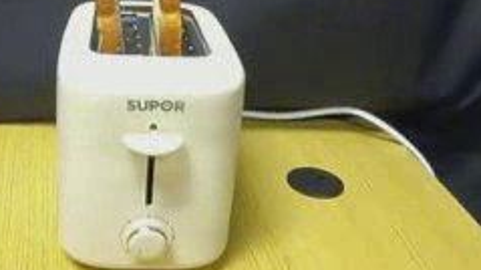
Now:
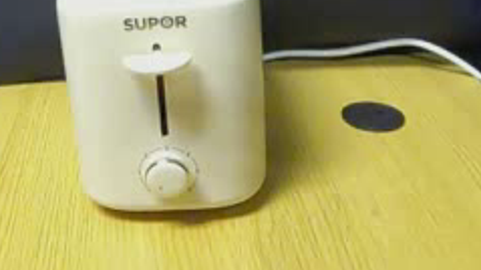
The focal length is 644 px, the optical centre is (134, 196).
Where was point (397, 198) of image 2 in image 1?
[340, 263]
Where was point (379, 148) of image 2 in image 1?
[322, 213]
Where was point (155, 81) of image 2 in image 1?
[149, 159]
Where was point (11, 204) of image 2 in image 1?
out of view
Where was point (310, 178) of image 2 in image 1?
[263, 241]
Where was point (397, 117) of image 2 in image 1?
[337, 184]
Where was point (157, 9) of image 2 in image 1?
[158, 92]
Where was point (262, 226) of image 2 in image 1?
out of view
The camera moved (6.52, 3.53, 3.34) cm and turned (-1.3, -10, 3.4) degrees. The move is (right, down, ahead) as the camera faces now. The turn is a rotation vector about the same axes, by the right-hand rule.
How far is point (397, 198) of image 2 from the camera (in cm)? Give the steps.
Same point in image 1: (340, 263)
Lens distortion: too large to triangulate
Depth by eye: about 42.0 cm
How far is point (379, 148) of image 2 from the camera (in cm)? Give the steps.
Same point in image 1: (322, 213)
Lens distortion: too large to triangulate
Depth by eye: about 48.2 cm
